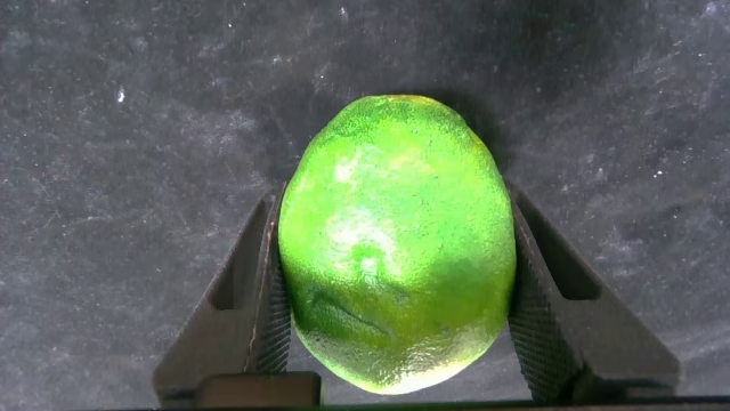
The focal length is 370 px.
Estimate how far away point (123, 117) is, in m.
0.109
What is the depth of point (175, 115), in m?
0.110
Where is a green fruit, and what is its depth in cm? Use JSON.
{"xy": [396, 234], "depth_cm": 7.9}
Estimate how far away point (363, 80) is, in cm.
10.8
